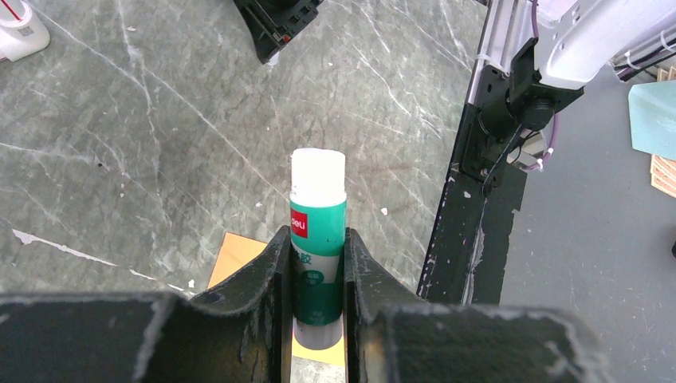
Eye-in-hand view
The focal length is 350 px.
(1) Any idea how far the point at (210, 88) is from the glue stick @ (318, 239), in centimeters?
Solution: Roughly 37.6 cm.
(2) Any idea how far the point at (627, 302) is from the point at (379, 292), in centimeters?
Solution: Roughly 64.2 cm.
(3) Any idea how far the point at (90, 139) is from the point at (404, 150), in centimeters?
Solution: Roughly 38.1 cm.
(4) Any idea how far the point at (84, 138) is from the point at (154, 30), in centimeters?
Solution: Roughly 15.9 cm.
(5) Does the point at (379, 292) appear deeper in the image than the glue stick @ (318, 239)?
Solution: No
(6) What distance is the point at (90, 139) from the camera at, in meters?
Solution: 0.374 m or so.
